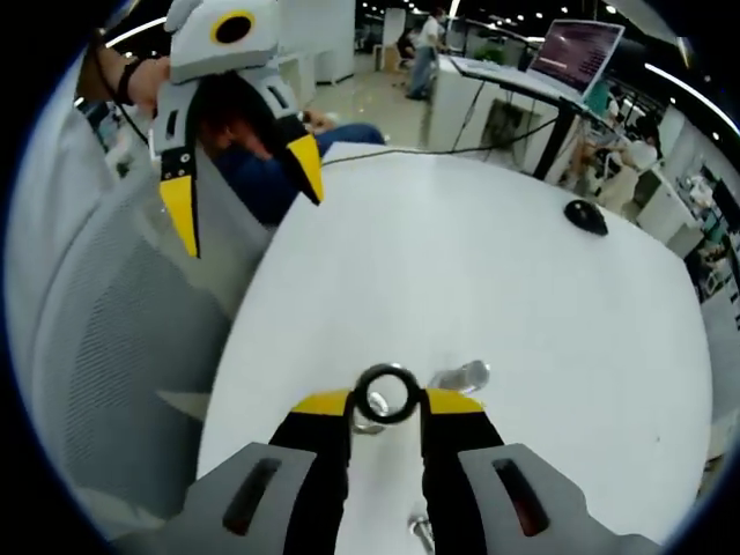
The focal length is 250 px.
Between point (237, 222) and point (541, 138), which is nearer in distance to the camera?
point (237, 222)

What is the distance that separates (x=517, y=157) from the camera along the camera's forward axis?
5.726ft

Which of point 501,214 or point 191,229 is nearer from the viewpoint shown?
point 191,229

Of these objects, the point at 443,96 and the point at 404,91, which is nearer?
the point at 443,96

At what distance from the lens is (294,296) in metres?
0.230

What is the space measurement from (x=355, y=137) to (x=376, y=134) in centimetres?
7.7

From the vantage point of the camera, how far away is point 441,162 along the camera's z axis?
367 millimetres

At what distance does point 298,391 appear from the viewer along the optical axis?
0.182 meters

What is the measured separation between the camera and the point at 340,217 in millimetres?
288

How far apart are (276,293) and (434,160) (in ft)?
1.059

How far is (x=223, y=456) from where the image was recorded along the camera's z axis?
14.1cm

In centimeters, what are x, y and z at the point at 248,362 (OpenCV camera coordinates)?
(-11.9, 7.4, 19.2)

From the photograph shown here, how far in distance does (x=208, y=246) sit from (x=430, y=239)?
246 mm

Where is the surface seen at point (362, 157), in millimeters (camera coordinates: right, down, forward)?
(-25, -194, 350)

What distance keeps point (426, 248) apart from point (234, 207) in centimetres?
21.5

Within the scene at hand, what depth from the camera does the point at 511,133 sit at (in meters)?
1.749

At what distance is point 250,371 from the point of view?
0.188m

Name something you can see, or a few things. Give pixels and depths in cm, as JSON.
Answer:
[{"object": "washer", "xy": [387, 392], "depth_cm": 18.5}]
